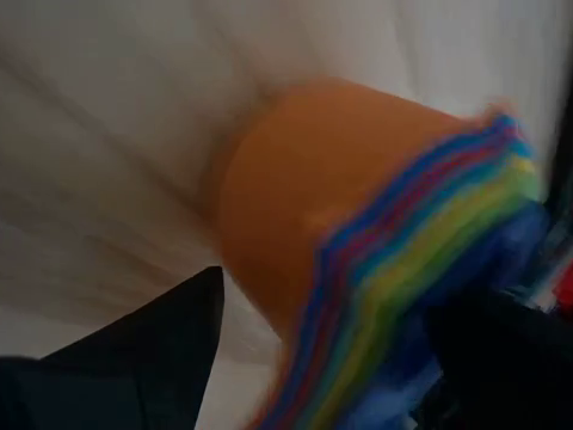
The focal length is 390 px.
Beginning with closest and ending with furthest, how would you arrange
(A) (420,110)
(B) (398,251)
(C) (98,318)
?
(B) (398,251) → (A) (420,110) → (C) (98,318)

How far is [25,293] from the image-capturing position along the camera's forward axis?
10.1cm

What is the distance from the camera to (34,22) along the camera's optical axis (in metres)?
0.074

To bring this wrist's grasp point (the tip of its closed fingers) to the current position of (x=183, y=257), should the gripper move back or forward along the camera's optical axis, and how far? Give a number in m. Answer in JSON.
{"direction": "forward", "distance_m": 0.020}

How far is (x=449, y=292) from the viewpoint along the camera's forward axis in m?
0.085

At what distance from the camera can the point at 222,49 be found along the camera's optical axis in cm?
10.0

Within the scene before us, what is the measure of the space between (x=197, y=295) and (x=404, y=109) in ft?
0.213

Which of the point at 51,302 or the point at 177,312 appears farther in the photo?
the point at 51,302

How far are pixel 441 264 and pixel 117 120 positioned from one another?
8.0 cm

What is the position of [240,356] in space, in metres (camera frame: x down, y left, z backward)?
(0.069, 0.022, -0.187)

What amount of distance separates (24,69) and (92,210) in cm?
3.7

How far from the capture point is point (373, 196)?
7.5 cm

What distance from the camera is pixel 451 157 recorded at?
0.078 meters

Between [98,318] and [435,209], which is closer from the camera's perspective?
[435,209]

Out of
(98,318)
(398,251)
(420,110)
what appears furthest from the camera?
(98,318)

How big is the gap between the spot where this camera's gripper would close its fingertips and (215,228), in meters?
0.045

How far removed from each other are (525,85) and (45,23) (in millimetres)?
245

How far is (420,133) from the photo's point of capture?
0.268 ft

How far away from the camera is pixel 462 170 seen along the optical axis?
0.254 ft

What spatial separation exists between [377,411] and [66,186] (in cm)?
9.4

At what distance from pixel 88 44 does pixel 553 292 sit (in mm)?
2753

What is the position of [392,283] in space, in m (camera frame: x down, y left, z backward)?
(0.013, -0.020, -0.071)

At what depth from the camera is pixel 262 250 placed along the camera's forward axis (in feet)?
0.297

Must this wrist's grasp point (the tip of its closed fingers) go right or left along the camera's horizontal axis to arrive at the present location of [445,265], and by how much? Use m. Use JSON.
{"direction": "right", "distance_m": 0.020}

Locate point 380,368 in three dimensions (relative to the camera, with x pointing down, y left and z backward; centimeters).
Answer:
(3.3, -2.0, -8.1)

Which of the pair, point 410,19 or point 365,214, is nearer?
point 365,214

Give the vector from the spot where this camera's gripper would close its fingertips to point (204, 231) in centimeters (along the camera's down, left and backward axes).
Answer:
(-1.5, 3.9, -2.0)
